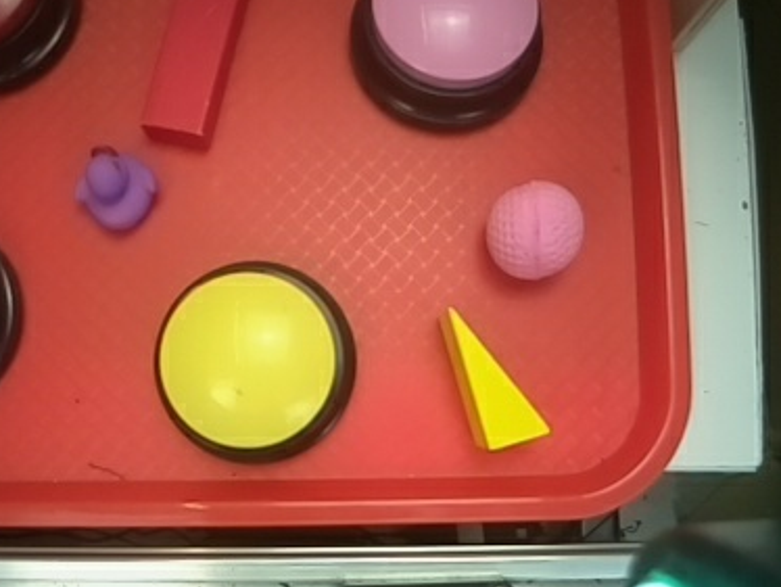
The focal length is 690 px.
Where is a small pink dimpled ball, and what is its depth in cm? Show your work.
Location: (535, 230)
Endpoints: (534, 180), (534, 280)
Apparent size = 280 - 180 = 100 px
Physical size ≈ 4.1 cm
Distance = focal length * physical size / apparent size = 690 * 4.1 / 100 = 28.3 cm
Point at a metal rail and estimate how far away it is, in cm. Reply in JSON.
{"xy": [214, 573], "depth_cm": 30.1}
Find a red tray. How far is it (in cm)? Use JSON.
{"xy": [339, 494], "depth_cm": 29.9}
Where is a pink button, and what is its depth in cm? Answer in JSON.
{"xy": [454, 24], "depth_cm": 27.9}
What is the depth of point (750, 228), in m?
0.323
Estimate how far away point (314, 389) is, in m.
0.277
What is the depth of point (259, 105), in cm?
31.4
